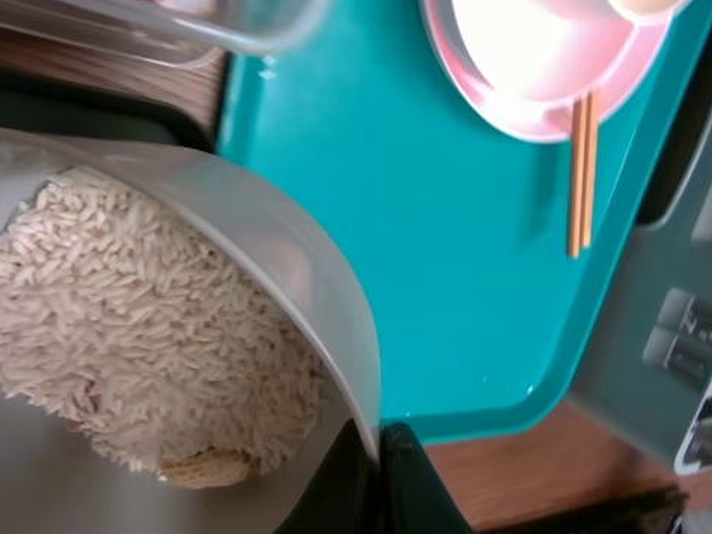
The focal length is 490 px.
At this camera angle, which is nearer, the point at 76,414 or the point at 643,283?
the point at 76,414

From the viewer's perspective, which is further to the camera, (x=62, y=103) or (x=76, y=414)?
(x=62, y=103)

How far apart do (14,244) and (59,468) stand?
0.059m

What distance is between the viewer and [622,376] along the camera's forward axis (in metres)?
0.371

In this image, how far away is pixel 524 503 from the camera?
45.3cm

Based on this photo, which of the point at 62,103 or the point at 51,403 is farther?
the point at 62,103

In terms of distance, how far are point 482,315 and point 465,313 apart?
0.015 metres

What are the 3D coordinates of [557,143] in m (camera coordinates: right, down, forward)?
(0.132, -0.081, 0.314)

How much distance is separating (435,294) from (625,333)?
0.560 feet

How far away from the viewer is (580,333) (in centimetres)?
37.9

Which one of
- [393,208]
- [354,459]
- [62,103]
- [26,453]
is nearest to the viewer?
[354,459]

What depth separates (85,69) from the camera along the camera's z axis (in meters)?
0.199

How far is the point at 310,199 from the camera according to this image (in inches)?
10.09

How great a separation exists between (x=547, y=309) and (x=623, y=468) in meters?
0.281

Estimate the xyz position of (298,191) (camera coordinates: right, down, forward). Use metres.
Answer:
(-0.029, -0.038, 0.252)

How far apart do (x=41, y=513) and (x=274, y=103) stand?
18.1 centimetres

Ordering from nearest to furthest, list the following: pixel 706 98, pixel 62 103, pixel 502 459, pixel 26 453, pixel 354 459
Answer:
pixel 354 459 < pixel 26 453 < pixel 62 103 < pixel 706 98 < pixel 502 459

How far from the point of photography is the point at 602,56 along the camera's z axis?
247mm

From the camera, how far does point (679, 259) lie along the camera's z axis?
1.111 feet

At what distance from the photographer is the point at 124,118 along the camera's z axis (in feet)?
0.684

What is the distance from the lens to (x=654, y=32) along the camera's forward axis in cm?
29.3

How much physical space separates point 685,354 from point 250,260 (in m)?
0.366

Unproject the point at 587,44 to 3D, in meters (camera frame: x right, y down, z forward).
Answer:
(0.121, -0.116, 0.249)
